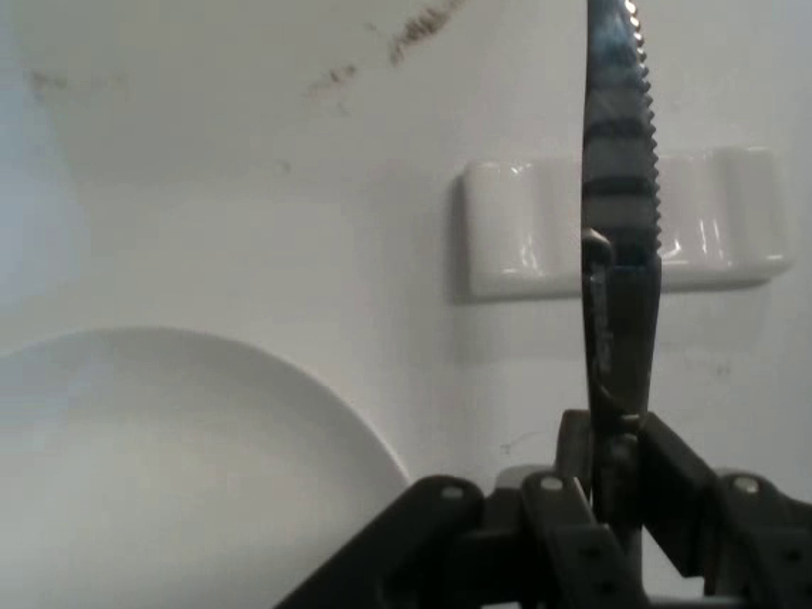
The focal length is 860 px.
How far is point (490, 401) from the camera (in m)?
0.282
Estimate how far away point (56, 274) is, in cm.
28.0
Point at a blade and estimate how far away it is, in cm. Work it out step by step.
Pixel: (619, 232)
Edge pixels: (582, 202), (657, 202)
Size in the image = 657 − 582 = 75 px
Real size ≈ 1.4 cm
Depth = focal length × real size / size in the image = 860 × 1.4 / 75 = 16.1 cm
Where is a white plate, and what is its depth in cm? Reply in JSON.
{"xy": [185, 473], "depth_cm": 27.0}
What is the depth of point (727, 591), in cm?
12.7
